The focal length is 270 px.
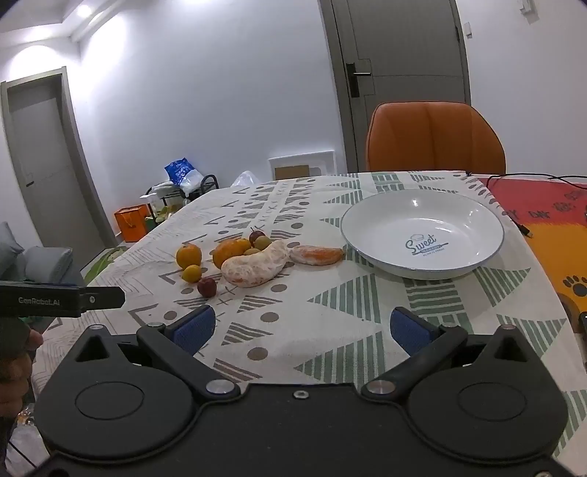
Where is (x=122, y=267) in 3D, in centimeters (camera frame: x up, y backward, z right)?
(-4.6, -42.6, -33.0)

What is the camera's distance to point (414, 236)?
1.153 ft

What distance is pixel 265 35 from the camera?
4.753 ft

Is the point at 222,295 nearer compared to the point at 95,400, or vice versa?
the point at 95,400

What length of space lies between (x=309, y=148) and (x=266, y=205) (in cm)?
140.7

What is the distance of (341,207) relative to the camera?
473 millimetres

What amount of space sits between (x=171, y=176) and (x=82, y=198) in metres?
1.294

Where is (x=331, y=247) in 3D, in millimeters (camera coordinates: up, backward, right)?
(-7, -372, 40)

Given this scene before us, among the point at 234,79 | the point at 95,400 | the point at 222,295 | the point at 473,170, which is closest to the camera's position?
the point at 95,400

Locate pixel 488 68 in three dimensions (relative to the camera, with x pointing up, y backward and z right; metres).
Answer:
(0.966, -1.013, 1.036)

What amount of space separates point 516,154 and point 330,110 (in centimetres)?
118.6

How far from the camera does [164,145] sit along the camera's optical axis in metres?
2.007

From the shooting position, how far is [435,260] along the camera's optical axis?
0.982 feet

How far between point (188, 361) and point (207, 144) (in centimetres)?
215.9

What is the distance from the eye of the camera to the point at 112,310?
1.028 ft

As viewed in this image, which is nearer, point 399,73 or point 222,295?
point 222,295

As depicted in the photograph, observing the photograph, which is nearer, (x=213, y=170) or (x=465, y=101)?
(x=465, y=101)

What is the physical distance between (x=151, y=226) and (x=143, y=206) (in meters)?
0.226

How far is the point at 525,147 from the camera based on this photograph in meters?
0.886

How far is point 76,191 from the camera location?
6.736 ft

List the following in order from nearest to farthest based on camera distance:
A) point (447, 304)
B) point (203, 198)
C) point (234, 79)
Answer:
1. point (447, 304)
2. point (203, 198)
3. point (234, 79)

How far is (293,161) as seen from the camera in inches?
73.23

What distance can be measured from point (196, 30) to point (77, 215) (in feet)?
6.815
